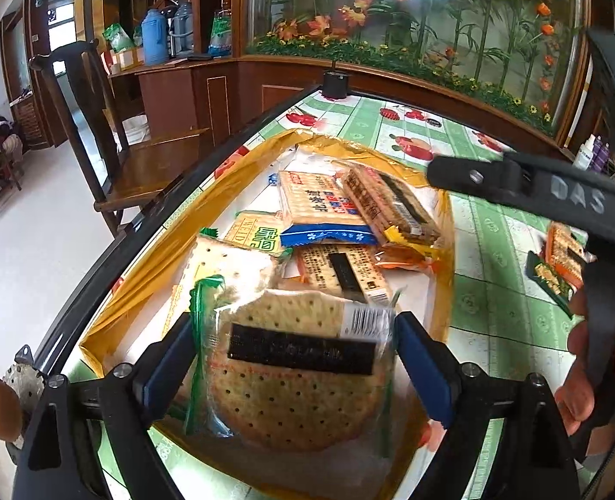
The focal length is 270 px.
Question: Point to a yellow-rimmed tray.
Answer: (146, 291)

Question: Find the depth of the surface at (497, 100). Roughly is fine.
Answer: 91 cm

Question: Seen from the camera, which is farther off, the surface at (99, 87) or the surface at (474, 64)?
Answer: The surface at (474, 64)

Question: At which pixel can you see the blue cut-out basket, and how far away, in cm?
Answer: Not visible

